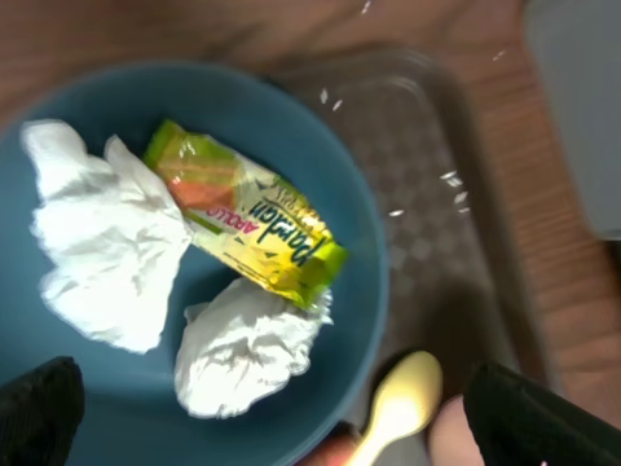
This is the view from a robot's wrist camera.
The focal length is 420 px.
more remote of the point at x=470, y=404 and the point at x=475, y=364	point at x=475, y=364
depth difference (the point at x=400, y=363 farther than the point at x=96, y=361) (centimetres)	4.1
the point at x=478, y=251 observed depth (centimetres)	27.5
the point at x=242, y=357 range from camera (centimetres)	19.3
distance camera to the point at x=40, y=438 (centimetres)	7.7
